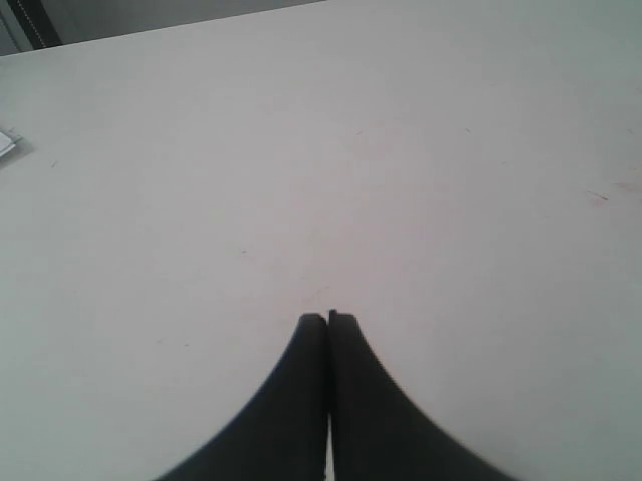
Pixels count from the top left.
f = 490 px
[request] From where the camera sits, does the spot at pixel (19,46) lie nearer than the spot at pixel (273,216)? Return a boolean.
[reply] False
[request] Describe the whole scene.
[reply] A pale, mostly bare surface with a few small marks fills nearly all of the view. Two dark gripper fingers point in from the bottom edge, side by side. At the upper left, a small pale object is cut off by the edge of the photo, and a dark area shows beyond the surface in the corner.
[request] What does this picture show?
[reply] It shows a nearly empty whitish tabletop seen from above, with the dark fingers of a gripper at the bottom.
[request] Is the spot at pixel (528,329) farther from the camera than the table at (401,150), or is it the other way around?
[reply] The farther one is the table at (401,150).
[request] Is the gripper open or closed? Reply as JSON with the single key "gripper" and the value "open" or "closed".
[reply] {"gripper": "closed"}
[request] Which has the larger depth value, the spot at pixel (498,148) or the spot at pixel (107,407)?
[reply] The spot at pixel (498,148) lies farther out.
